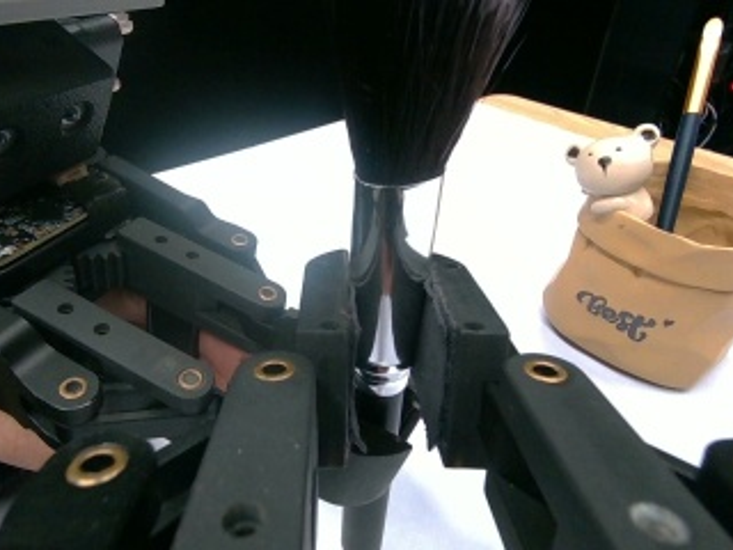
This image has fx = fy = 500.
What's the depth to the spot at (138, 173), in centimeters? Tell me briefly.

The spot at (138, 173) has a depth from the camera of 15 cm.

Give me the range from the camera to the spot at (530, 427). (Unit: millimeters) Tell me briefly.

Along the camera's viewing axis, the spot at (530, 427) is 61 mm out.

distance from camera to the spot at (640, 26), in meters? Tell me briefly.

In this image, the depth of the spot at (640, 26) is roughly 1.29 m.

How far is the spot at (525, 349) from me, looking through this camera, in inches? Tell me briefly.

The distance between the lens and the spot at (525, 349) is 10 in.

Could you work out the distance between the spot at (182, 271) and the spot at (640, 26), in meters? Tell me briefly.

The estimated distance from the spot at (640, 26) to the spot at (182, 271) is 1.52 m.

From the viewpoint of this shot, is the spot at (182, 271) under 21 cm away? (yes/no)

Yes

